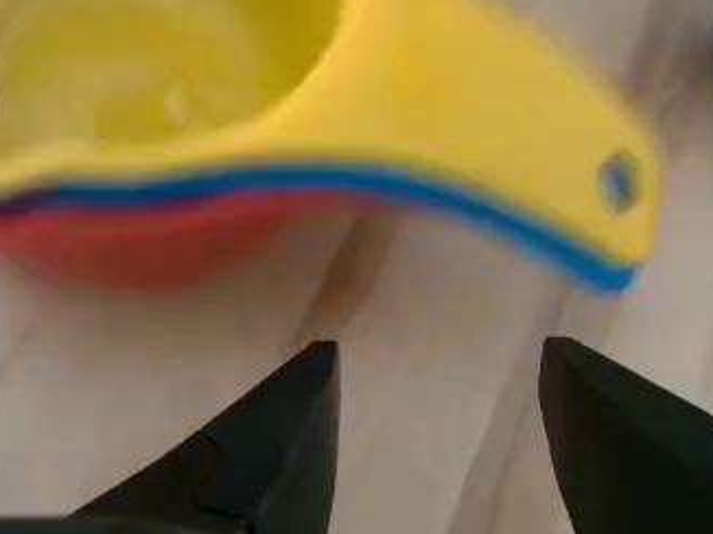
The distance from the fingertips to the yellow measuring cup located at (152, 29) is 87 mm.
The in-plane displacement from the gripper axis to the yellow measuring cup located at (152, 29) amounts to 54 mm left and 50 mm up.
